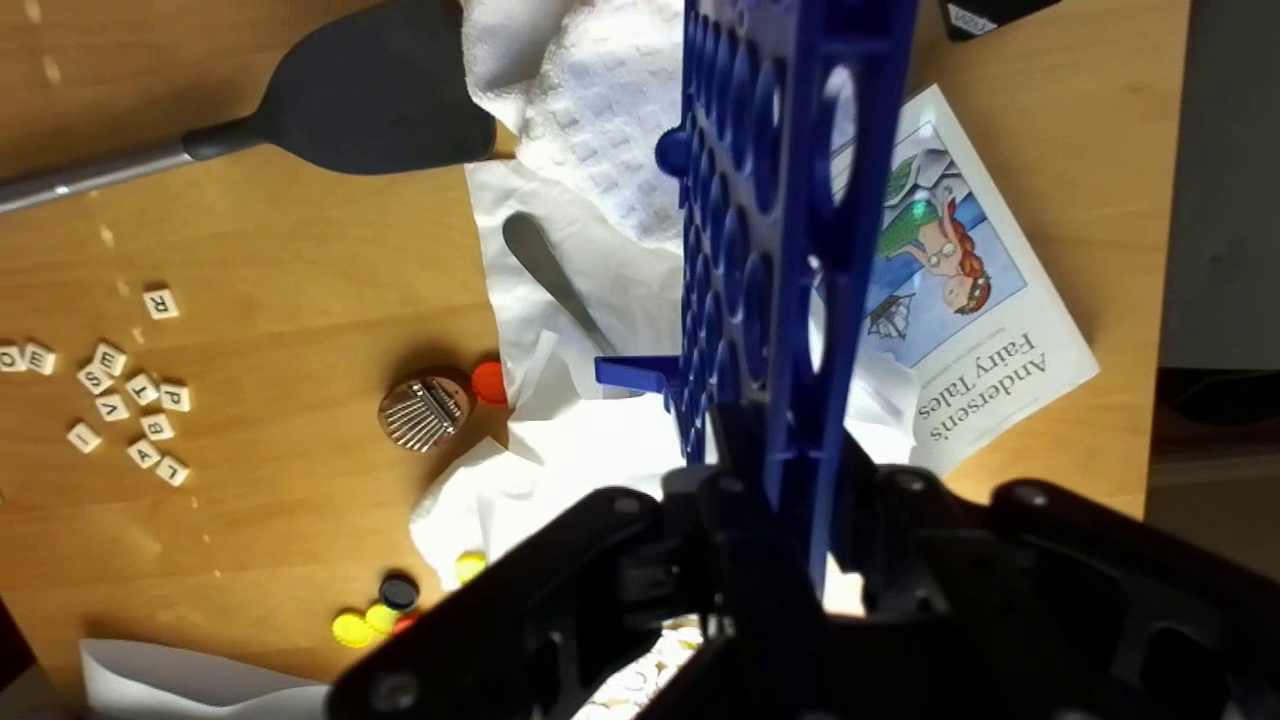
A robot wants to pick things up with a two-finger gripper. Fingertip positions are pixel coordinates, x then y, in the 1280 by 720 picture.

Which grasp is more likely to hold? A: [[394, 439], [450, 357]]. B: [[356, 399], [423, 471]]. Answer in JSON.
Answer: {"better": "A", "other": "slips"}

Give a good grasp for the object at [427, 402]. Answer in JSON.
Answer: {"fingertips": [[393, 368], [463, 440]]}

